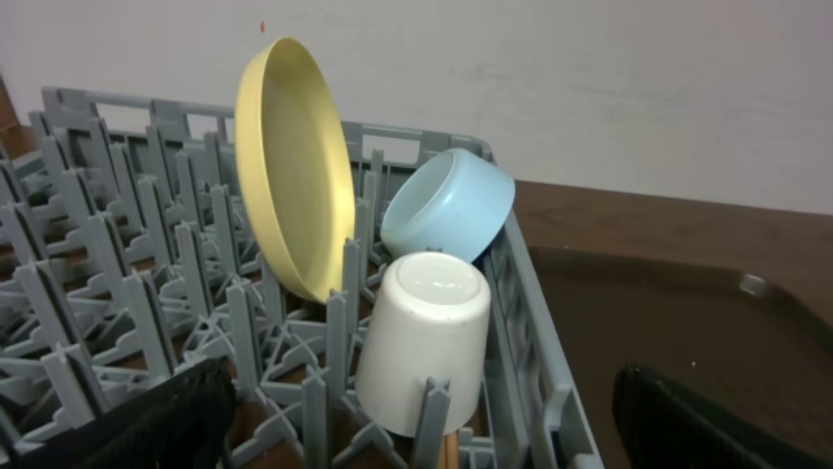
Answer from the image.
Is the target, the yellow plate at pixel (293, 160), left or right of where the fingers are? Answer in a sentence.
Measured against the claw, the yellow plate at pixel (293, 160) lies left.
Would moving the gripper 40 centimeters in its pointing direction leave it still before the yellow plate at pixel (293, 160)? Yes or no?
no
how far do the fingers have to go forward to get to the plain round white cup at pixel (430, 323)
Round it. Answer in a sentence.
Moving straight along its axis, the tool tip reaches the level of the plain round white cup at pixel (430, 323) after 0.10 meters.
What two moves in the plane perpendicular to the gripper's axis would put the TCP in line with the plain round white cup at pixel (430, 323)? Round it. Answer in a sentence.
To center the plain round white cup at pixel (430, 323) on the tool axis, the gripper moves 0.01 meters to the right and 0.06 meters down.
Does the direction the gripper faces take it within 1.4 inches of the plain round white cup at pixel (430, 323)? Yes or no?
no
